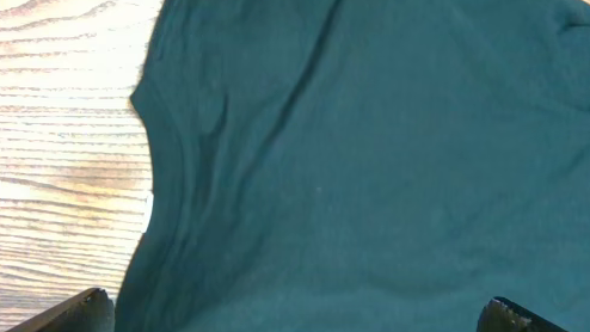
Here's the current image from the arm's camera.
depth reading for point (297, 282) - 29.1 centimetres
point (197, 36) depth estimate - 26.8 centimetres
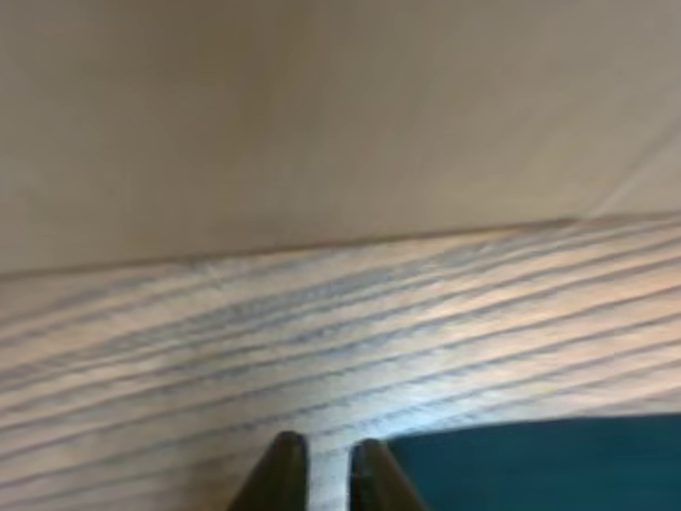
depth reading for point (448, 506) - 15.2 centimetres
point (165, 499) depth estimate - 14.8 centimetres
